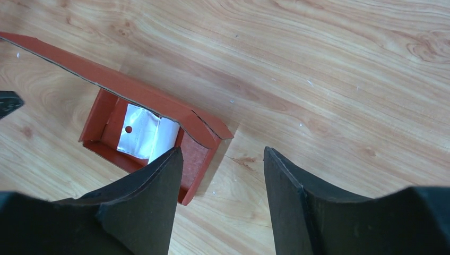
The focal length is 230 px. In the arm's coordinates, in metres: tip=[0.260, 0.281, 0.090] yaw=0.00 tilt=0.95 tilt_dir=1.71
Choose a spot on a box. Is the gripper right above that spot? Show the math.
Box: at (102, 132)
Spot straight below the gripper: (232, 149)
Error right in the picture ~ -0.143 m
Error up in the picture ~ 0.018 m
Picture right, in the arm's axes = (cos(yaw), sin(yaw)) = (cos(0.00), sin(0.00)) = (1.000, 0.000)
Picture up, in the arm's axes = (-sin(yaw), cos(yaw)) = (0.000, 1.000)
Move = error right * picture right + error up * picture up = -0.143 * (1.000, 0.000) + 0.018 * (0.000, 1.000) = (-0.143, 0.018) m
New position = tip + move = (0.260, 0.281) + (-0.143, 0.018) = (0.117, 0.299) m
Distance to move = sqrt((-0.143)**2 + 0.018**2) = 0.144 m
Lined up (within 0.02 m)? 0.144 >= 0.02, so no
